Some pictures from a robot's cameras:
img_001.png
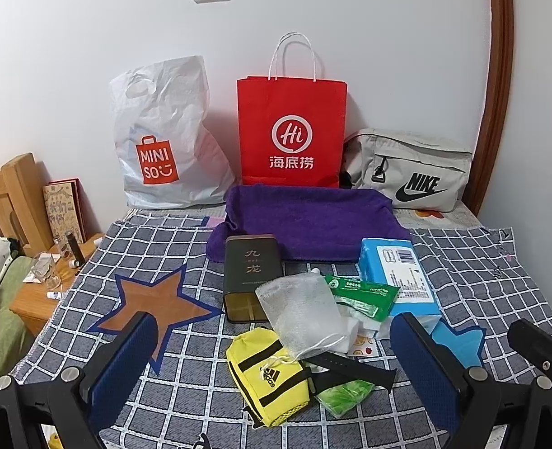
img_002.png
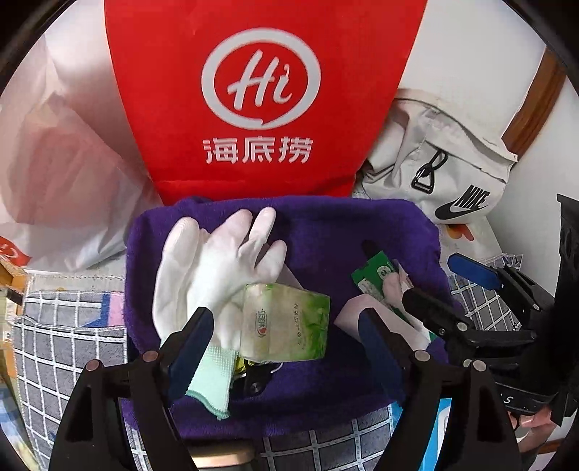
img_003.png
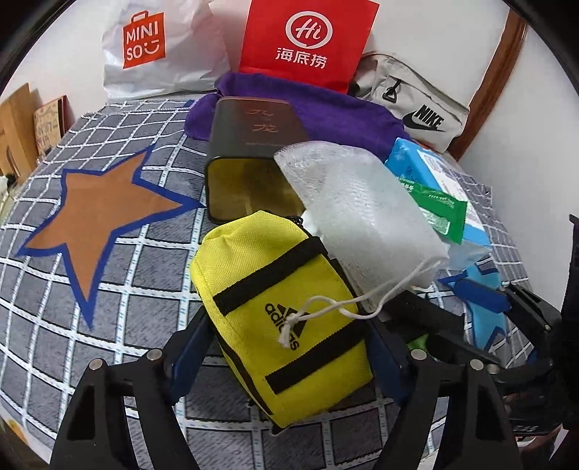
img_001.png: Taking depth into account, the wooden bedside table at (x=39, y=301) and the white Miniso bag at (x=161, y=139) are 56.1 centimetres apart.
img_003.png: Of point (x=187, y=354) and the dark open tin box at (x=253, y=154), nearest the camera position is point (x=187, y=354).
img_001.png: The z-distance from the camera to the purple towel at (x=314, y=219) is 57.0 centimetres.
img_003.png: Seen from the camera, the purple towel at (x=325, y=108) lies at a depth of 35.7 centimetres.
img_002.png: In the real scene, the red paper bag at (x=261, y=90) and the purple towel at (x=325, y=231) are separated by 16.5 centimetres, point to point.
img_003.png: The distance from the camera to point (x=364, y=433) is 10.2 centimetres.
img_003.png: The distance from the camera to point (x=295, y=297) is 10.2 centimetres.
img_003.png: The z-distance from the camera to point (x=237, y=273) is 10.4 centimetres.
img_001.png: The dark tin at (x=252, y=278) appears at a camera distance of 34.3 centimetres.
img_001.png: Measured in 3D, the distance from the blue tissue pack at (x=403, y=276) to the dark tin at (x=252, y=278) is 20.8 centimetres.
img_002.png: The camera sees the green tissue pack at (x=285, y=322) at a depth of 15.3 centimetres.
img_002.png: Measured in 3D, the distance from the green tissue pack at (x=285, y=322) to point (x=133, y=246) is 15.6 centimetres.
